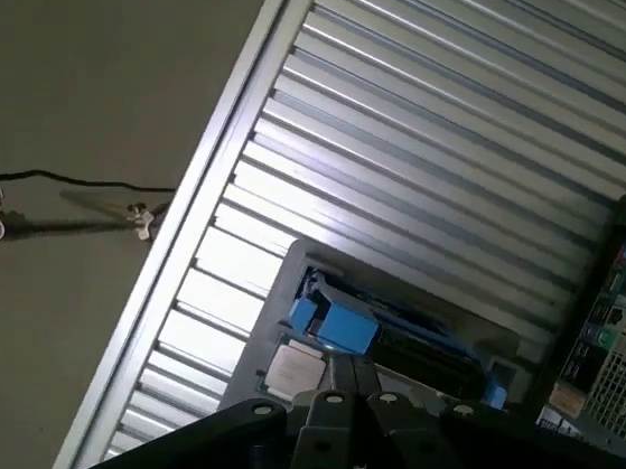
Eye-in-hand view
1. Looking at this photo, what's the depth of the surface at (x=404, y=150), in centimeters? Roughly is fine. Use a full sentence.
The camera sees the surface at (x=404, y=150) at a depth of 38 cm.
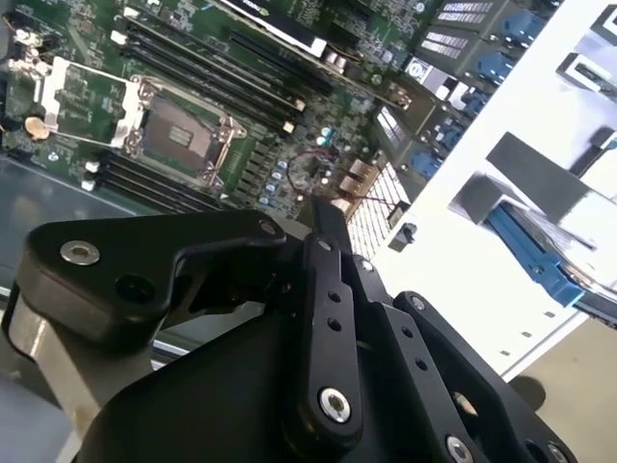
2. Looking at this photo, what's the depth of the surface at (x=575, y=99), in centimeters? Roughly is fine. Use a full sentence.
The camera sees the surface at (x=575, y=99) at a depth of 33 cm.
